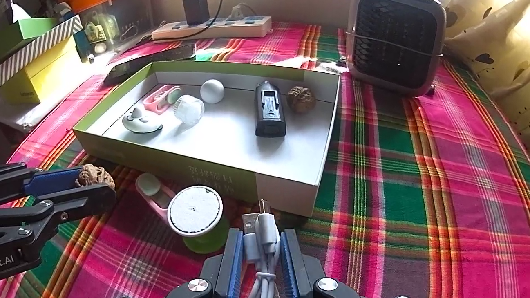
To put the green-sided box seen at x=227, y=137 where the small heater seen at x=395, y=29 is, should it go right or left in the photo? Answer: right
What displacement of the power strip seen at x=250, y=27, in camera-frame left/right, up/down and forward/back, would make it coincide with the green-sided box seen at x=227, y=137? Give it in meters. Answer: left by 0.013, down by 0.236, back by 0.182
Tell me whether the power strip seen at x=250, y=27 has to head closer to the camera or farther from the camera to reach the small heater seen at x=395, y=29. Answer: closer
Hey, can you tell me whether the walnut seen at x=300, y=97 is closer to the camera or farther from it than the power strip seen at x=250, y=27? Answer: closer
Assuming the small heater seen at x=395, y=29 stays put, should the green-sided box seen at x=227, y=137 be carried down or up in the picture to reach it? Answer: up
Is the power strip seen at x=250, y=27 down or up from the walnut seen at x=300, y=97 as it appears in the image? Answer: up
